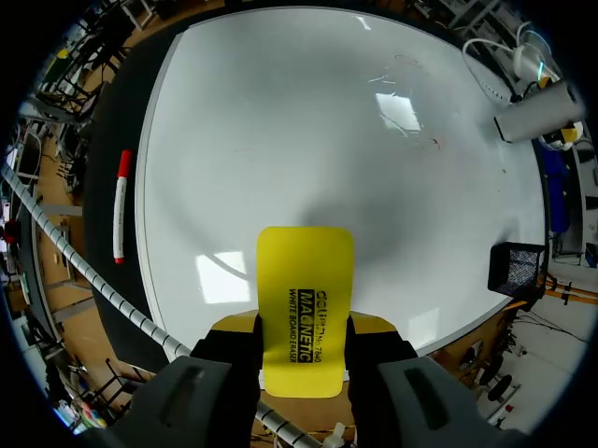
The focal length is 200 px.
1. Which of the whiteboard located at (308, 121) and the eraser located at (305, 299) is the camera farther from?
the whiteboard
2. Where along the depth axis is the spot at (179, 150), counting from the camera? A rough figure will do.
172 mm
3. Quick one: depth of the spot at (380, 299)? A rough figure will do.
186 mm
4. Compute the depth of the spot at (433, 331) in camera coordinates. A rough figure will do.
193 mm
